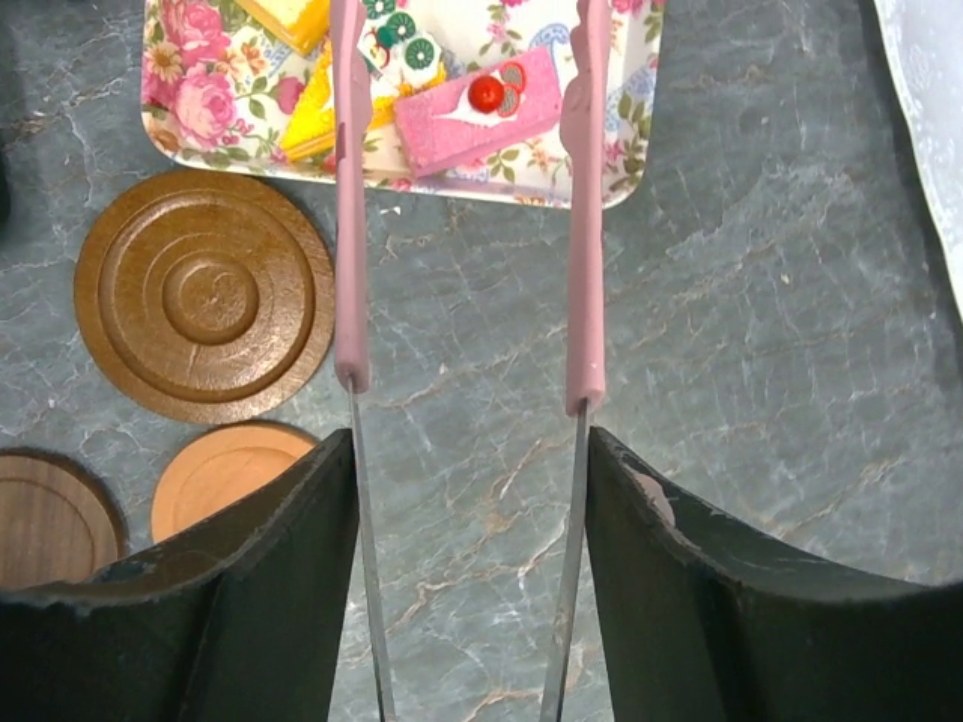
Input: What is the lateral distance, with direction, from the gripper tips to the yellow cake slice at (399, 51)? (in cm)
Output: 2.7 to the left
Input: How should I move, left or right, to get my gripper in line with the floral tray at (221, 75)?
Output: left
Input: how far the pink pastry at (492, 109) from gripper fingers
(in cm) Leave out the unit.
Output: 15.1
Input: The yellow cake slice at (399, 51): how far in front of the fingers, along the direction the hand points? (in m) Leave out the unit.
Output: 0.168
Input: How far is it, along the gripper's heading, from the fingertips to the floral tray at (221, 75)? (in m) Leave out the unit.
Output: 0.191
